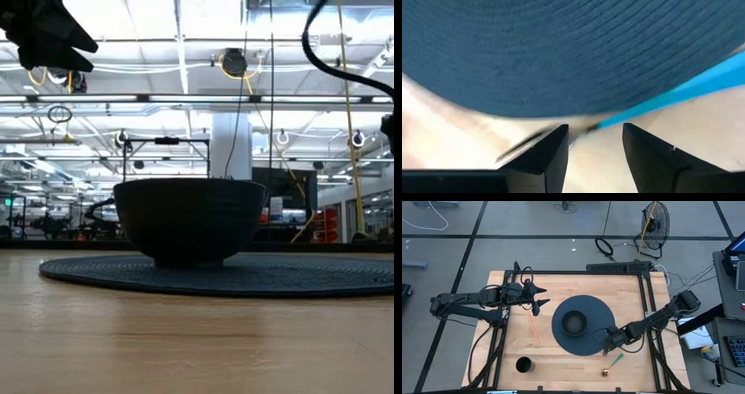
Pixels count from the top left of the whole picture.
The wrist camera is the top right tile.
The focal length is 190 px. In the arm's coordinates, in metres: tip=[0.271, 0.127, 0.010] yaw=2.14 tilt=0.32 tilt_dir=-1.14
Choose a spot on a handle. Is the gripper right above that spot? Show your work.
Handle: pixel (687, 88)
Going straight down, the gripper lands at: (601, 118)
Gap right in the picture ≈ 0.048 m
Gap up in the picture ≈ 0.024 m
Picture right, in the arm's axes = (cos(yaw), sin(yaw)) = (cos(2.14), sin(2.14)) = (-0.539, 0.842)
Picture up, in the arm's axes = (-sin(yaw), cos(yaw)) = (-0.842, -0.539)
Move = gap right · picture right + gap up · picture up = 0.048 · (-0.539, 0.842) + 0.024 · (-0.842, -0.539) = (-0.046, 0.027) m
Goal = tip + move = (0.271, 0.127) + (-0.046, 0.027) = (0.225, 0.154) m
Distance to move = √((-0.046)² + 0.027²) = 0.053 m
Lined up (within 0.02 m)? 0.053 ≥ 0.02, so no
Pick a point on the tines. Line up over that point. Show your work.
Tines: pixel (526, 142)
Going straight down, the gripper lands at: (601, 118)
Gap right in the picture ≈ -0.058 m
Gap up in the picture ≈ -0.029 m
Picture right, in the arm's axes = (cos(yaw), sin(yaw)) = (cos(2.14), sin(2.14)) = (-0.539, 0.842)
Picture up, in the arm's axes = (-sin(yaw), cos(yaw)) = (-0.842, -0.539)
Move = gap right · picture right + gap up · picture up = -0.058 · (-0.539, 0.842) + (-0.029) · (-0.842, -0.539) = (0.056, -0.033) m
Goal = tip + move = (0.271, 0.127) + (0.056, -0.033) = (0.327, 0.094) m
Distance to move = √(0.056² + (-0.033)²) = 0.065 m
Lined up already (within 0.02 m)? 0.065 ≥ 0.02, so no
